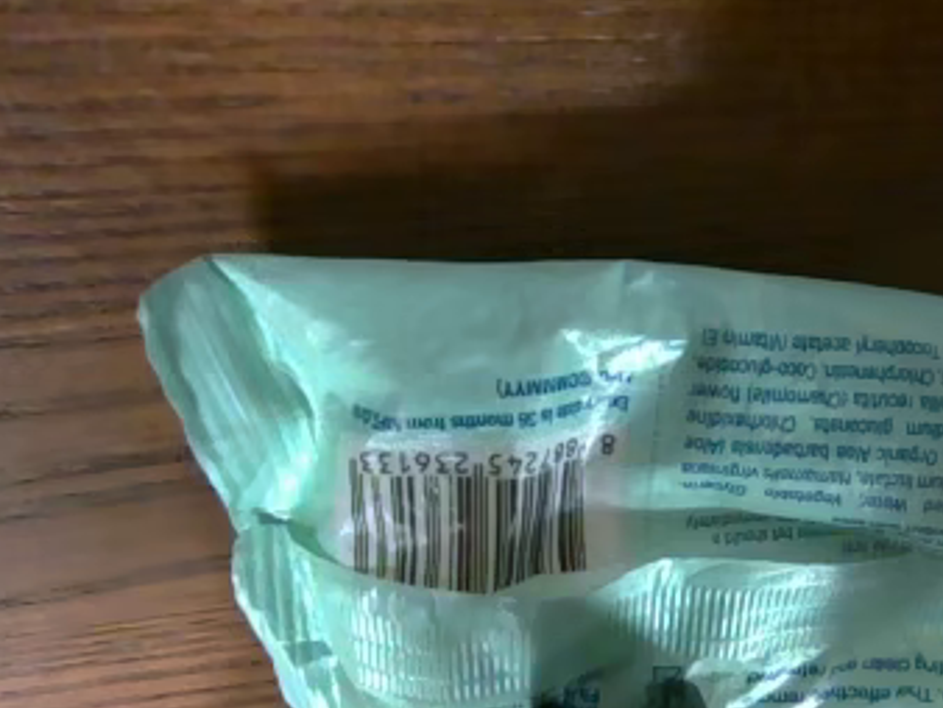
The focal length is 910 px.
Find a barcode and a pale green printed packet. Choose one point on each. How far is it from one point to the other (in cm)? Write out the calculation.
Barcode: at (470, 531), depth ~ 8.5 cm
Pale green printed packet: at (924, 514), depth ~ 9.0 cm
Difference in the image plane ~ 4.4 cm
Depth difference = 9.0 - 8.5 = 0.5 cm
Straight-line distance = sqrt(difference in the image plane**2 + depth difference**2) = sqrt(4.4**2 + 0.5**2) = 4.4 cm
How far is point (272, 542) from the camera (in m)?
0.09
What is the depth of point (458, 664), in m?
0.09
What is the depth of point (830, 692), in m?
0.10
